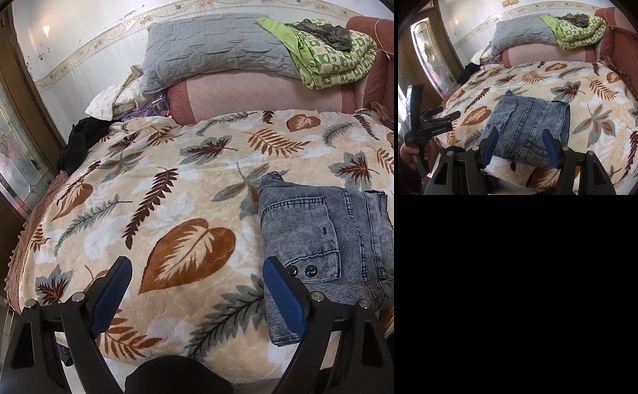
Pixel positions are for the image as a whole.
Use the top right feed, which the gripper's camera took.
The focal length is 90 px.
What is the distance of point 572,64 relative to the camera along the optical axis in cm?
50.4

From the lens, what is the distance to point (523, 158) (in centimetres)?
16.9

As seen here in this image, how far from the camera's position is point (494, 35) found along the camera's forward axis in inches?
26.21

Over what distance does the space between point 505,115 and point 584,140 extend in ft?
0.768

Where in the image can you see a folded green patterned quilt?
(579, 34)

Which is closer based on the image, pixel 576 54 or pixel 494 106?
pixel 494 106

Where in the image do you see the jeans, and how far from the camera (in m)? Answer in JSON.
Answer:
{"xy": [530, 120], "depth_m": 0.240}

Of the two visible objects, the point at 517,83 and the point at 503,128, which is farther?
the point at 517,83

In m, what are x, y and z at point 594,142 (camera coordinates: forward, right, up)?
(0.170, 0.197, -0.096)

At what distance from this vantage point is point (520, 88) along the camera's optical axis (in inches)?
17.75

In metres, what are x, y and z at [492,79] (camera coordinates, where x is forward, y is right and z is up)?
(0.653, -0.203, 0.201)

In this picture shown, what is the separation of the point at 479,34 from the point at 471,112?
1.088 metres

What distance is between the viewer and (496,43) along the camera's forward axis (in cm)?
65.5

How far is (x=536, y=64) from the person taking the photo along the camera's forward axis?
0.628m

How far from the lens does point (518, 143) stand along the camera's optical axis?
0.663 feet

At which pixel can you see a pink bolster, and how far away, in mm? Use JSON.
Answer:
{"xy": [545, 54], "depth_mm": 601}

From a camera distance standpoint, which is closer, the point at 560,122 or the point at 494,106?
the point at 560,122

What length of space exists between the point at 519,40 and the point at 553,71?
15.31 inches

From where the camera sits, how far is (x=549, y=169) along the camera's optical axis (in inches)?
6.88

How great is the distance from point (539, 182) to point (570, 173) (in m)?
0.183
